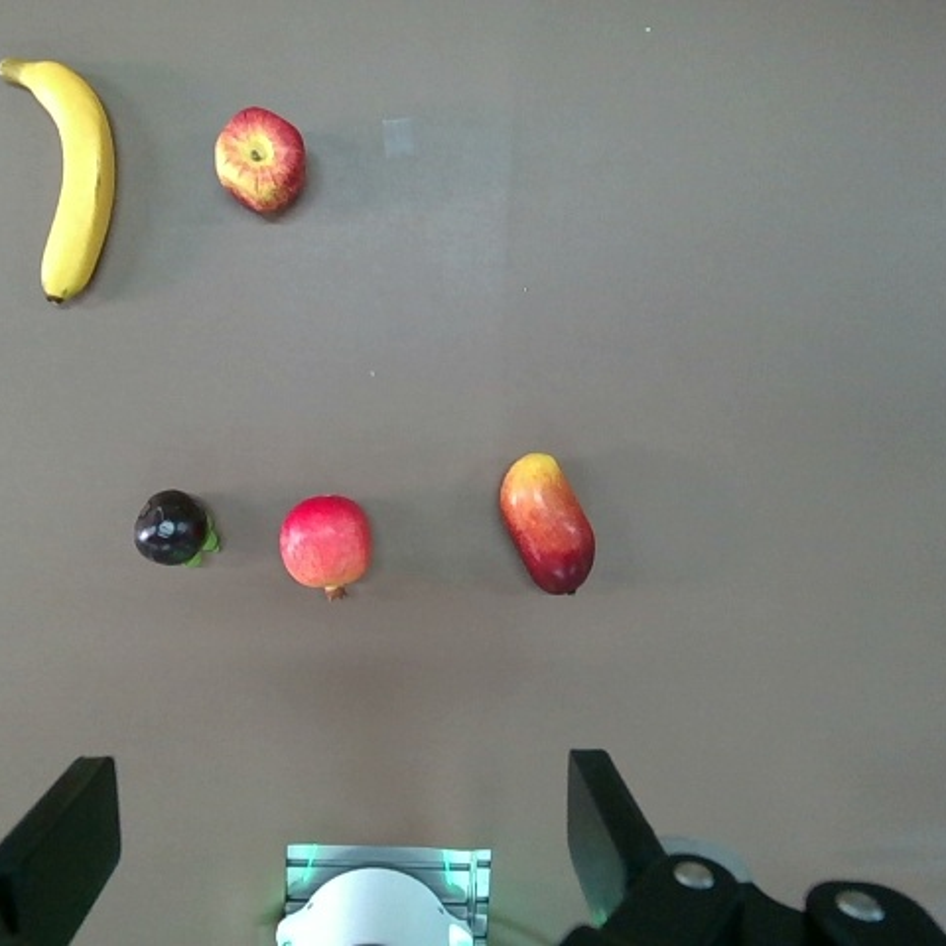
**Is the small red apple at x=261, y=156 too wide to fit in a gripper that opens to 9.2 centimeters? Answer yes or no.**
No.

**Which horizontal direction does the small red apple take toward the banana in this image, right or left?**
left

